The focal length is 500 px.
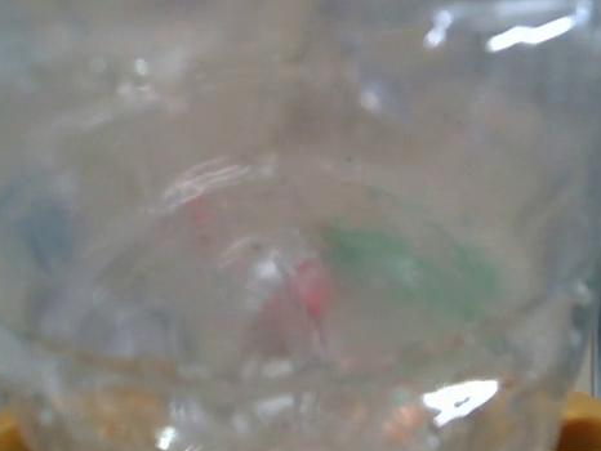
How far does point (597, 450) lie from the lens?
2.63 inches

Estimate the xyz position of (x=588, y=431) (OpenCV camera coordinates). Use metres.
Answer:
(0.039, 0.028, 0.069)

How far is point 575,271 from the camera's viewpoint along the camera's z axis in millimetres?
495

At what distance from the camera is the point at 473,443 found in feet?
0.235

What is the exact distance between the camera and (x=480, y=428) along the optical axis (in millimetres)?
70

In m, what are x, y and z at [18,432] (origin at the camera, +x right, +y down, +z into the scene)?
(-0.040, 0.029, 0.071)

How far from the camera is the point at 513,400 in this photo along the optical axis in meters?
0.076

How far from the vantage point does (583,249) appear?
0.510 metres

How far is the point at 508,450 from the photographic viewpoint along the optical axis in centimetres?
6.4

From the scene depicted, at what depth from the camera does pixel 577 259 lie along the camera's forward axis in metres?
0.504

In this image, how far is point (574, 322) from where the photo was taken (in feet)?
1.485
